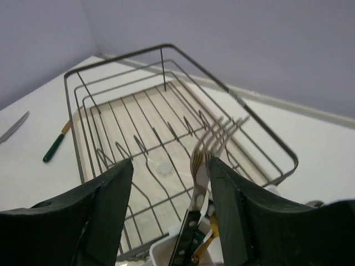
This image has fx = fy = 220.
The camera is separated from the white holder at (161, 250) by 21cm.
